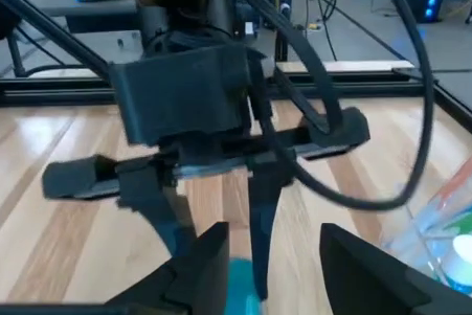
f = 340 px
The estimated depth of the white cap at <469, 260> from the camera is 19cm.
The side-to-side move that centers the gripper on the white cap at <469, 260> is 12cm right.
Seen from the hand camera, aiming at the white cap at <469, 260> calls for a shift down.
